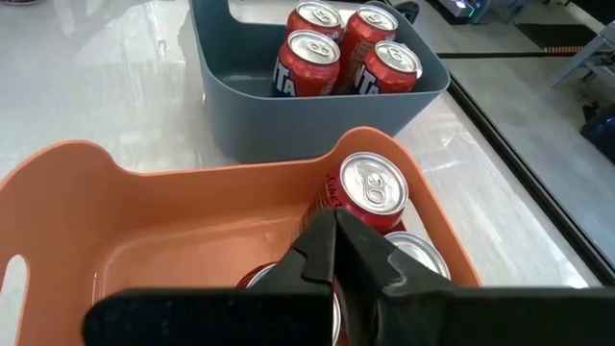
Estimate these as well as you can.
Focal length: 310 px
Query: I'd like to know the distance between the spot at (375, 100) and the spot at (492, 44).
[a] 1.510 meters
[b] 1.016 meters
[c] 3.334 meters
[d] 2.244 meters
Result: [c] 3.334 meters
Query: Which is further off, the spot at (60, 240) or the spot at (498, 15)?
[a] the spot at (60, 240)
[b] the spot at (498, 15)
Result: [b] the spot at (498, 15)
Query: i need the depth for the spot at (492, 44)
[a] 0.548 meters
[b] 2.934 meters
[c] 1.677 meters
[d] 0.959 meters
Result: [b] 2.934 meters
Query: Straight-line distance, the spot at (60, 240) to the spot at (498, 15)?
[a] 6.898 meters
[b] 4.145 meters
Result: [b] 4.145 meters
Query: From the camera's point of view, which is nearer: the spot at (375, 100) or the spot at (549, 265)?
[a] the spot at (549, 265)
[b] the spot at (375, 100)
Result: [b] the spot at (375, 100)
